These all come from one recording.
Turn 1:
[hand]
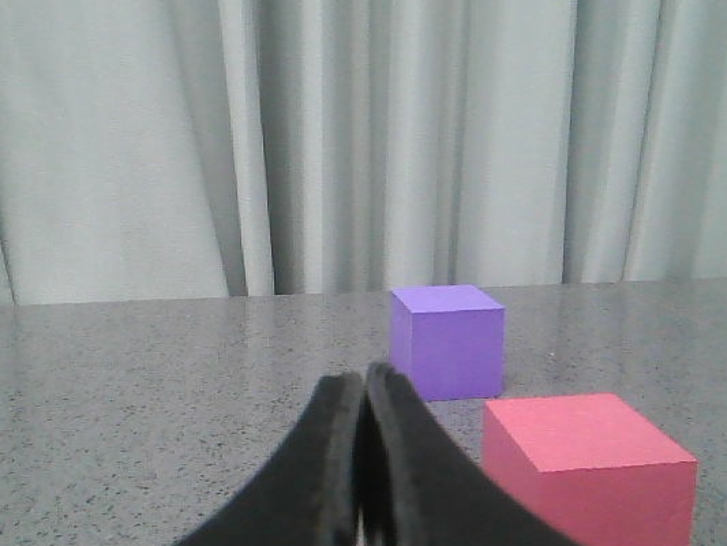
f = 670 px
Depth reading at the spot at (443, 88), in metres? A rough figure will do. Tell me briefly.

0.68 meters, roughly.

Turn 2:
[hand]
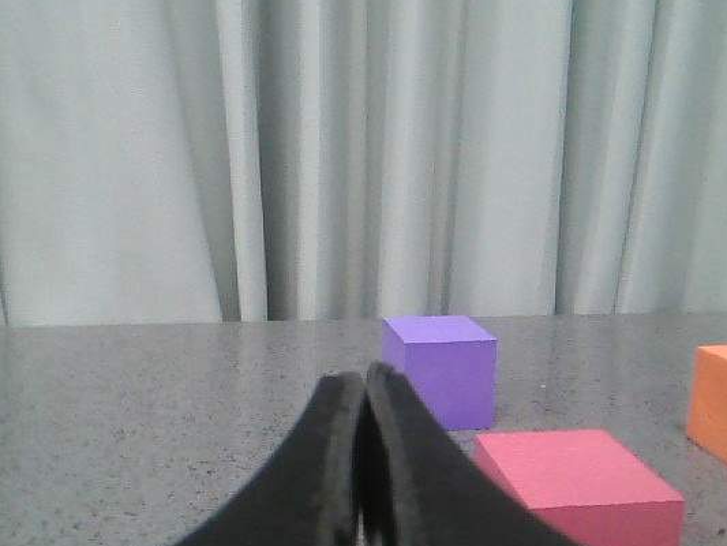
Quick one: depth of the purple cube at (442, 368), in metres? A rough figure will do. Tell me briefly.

Maybe 0.42 meters.

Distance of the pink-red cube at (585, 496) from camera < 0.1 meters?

No.

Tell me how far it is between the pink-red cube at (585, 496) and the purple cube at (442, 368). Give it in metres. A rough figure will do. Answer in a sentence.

It's about 0.18 meters.

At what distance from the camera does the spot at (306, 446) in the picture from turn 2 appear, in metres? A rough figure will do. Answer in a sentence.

It's roughly 0.09 meters from the lens.

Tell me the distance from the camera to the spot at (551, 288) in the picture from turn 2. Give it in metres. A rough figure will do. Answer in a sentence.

I'd estimate 0.72 meters.

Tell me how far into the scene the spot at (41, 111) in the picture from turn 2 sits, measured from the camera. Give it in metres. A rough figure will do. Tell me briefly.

Maybe 0.61 meters.

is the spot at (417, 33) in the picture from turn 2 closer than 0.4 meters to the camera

No.

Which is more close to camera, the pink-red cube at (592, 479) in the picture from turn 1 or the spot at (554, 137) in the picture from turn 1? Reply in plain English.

Should be the pink-red cube at (592, 479) in the picture from turn 1.

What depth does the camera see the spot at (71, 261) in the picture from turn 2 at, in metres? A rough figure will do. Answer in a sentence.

I'd say 0.64 meters.

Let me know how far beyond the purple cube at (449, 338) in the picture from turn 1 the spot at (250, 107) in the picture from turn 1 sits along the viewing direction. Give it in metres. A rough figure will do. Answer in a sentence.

It's 0.21 meters farther away.

